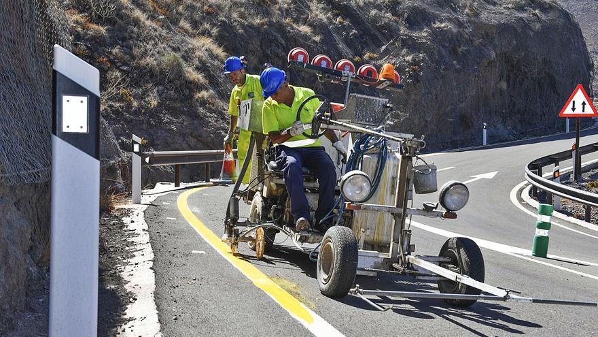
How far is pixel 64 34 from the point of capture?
20.4 feet

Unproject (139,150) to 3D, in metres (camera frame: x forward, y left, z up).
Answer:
(11.49, 2.84, 0.31)

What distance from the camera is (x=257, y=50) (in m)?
31.6

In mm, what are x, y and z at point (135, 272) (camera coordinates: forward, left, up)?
(5480, 1389, -883)

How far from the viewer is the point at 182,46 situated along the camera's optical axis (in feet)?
90.9

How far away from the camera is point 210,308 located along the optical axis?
4.68 meters

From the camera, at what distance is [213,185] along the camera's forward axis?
15781 mm

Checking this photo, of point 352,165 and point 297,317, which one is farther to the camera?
point 352,165

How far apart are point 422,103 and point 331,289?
107ft

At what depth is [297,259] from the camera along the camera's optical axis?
704cm

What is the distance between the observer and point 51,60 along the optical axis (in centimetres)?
562

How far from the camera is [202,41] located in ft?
95.6

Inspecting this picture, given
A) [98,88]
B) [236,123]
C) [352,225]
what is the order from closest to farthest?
1. [98,88]
2. [352,225]
3. [236,123]

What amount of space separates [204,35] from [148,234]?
2410 centimetres

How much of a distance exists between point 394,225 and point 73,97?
11.2 feet

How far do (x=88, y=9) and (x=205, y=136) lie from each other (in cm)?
740

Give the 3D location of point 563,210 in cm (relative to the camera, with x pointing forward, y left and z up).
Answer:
(1545, -632, -99)

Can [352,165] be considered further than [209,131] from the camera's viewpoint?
No

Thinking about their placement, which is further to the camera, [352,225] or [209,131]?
[209,131]

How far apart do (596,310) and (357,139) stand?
258 centimetres

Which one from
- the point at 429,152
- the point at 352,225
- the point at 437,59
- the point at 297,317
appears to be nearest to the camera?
the point at 297,317

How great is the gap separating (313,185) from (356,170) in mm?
1150

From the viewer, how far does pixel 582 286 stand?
672 cm
